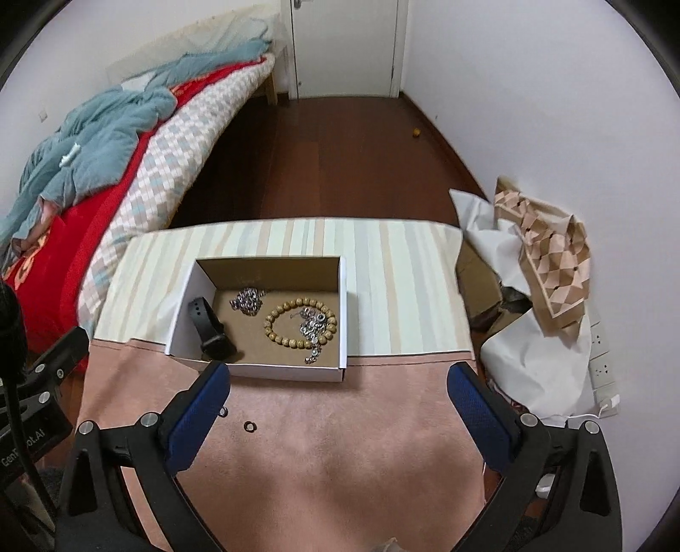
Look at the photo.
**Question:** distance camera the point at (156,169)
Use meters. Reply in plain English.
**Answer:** Approximately 0.484 m.

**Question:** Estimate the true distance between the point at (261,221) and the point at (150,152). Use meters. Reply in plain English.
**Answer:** Roughly 0.478 m in a straight line.

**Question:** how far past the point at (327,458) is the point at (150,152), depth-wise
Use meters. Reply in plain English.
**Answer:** The gap is 0.267 m.

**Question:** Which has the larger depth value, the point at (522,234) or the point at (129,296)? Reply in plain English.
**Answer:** The farther one is the point at (522,234).

